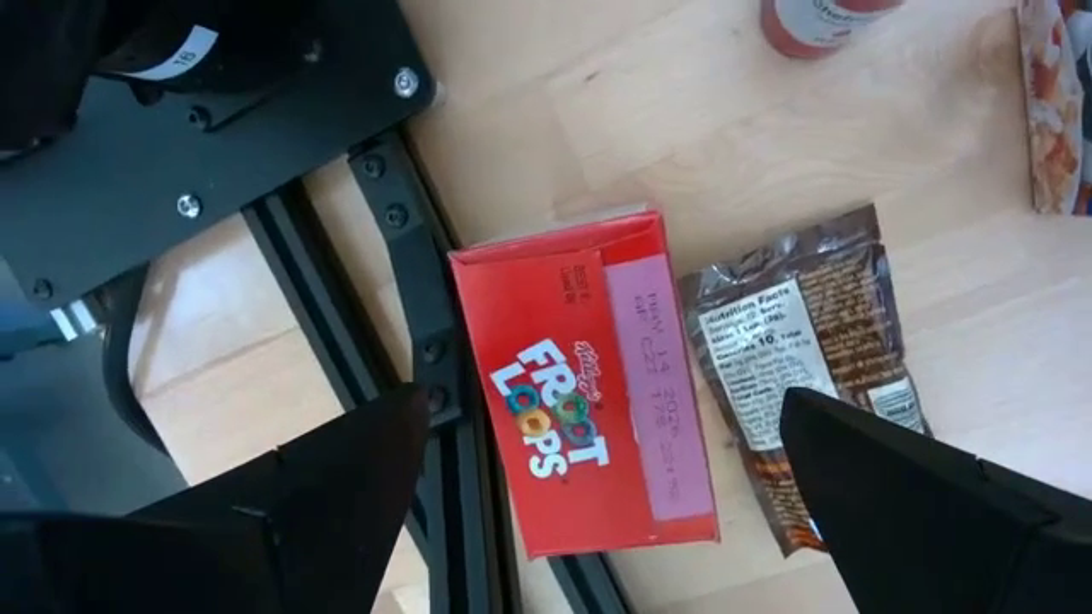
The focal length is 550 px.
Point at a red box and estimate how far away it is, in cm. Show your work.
Location: (567, 290)
Endpoints: (555, 231), (618, 547)
Span in the image = sqrt((618 - 555)^2 + (547 - 231)^2) = 322 px
Actual span: about 6.8 cm
Distance from the camera = focal length * actual span / span in the image = 550 * 6.8 / 322 = 11.6 cm
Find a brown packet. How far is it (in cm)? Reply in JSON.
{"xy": [790, 306], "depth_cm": 21.6}
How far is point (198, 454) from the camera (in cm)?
28.3
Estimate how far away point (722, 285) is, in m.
0.22
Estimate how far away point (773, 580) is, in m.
0.25
